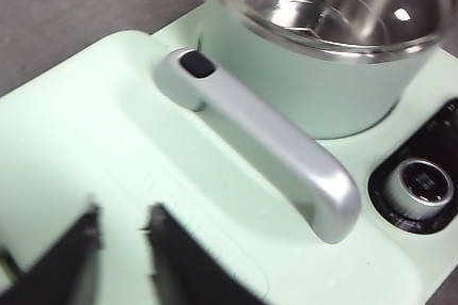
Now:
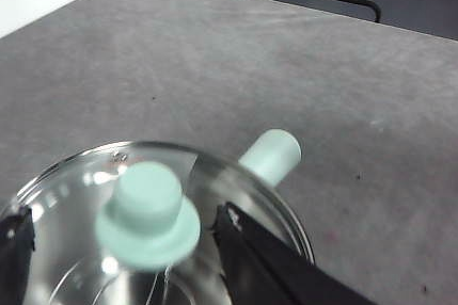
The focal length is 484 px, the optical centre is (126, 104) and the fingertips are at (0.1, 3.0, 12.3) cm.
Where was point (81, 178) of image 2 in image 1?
out of view
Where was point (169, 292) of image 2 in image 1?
[324, 23]
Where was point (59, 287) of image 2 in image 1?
out of view
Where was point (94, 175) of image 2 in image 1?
out of view
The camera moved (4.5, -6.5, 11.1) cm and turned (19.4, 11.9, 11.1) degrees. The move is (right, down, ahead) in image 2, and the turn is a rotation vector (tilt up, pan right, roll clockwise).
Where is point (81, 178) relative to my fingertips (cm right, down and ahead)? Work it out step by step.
Same point in image 1: out of view, so can't triangulate
Estimated depth ≈ 28.8 cm
Right of the camera = (x − centre x) × depth / focal length = (81 − 126) × 28.8 / 484 = -2.7 cm
Down from the camera = (y − centre y) × depth / focal length = (178 − 104) × 28.8 / 484 = 4.4 cm
From the fingertips = (right, down, depth) − fingertips = (-2.7, 4.4, 28.8) − (0.1, 3.0, 12.3) = (-2.8, 1.4, 16.5) cm
Would the fingertips close on that exact spot? no
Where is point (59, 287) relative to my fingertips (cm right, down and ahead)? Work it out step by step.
Same point in image 1: out of view, so can't triangulate
Estimated depth ≈ 27.8 cm
Right of the camera = (x − centre x) × depth / focal length = (59 − 126) × 27.8 / 484 = -3.8 cm
Down from the camera = (y − centre y) × depth / focal length = (287 − 104) × 27.8 / 484 = 10.5 cm
From the fingertips = (right, down, depth) − fingertips = (-3.8, 10.5, 27.8) − (0.1, 3.0, 12.3) = (-3.9, 7.5, 15.5) cm
Would the fingertips close on that exact spot? no
